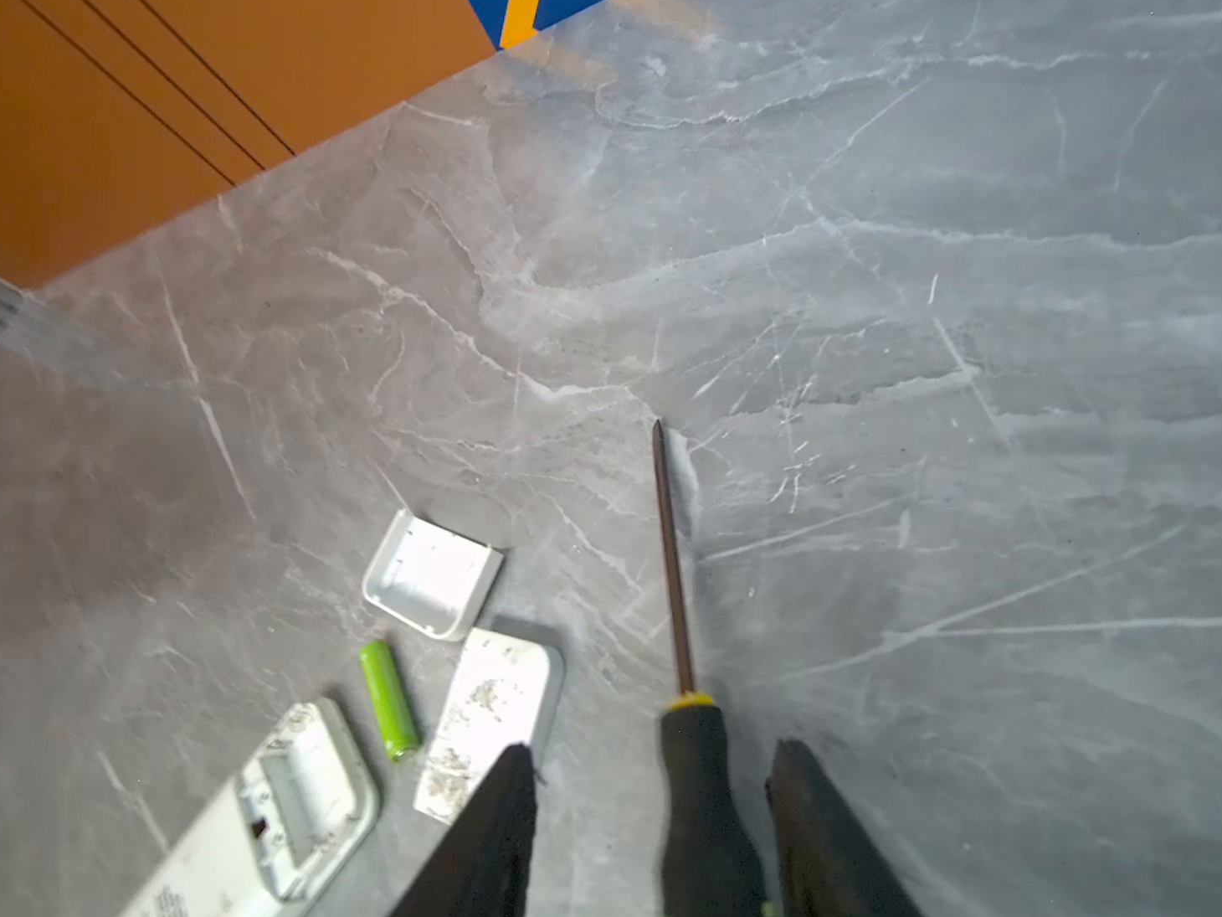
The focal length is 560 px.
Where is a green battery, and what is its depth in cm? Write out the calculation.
Location: (389, 701)
Endpoints: (372, 640), (406, 755)
Size in pixels = √((406 − 372)² + (755 − 640)²) = 120 px
True size ≈ 4.3 cm
Distance = focal length × true size ÷ size in pixels = 560 × 4.3 ÷ 120 = 20.1 cm
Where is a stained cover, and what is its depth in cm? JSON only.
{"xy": [490, 718], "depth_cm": 18.4}
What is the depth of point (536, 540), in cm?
21.9
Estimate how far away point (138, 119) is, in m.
0.449
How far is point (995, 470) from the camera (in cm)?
16.7
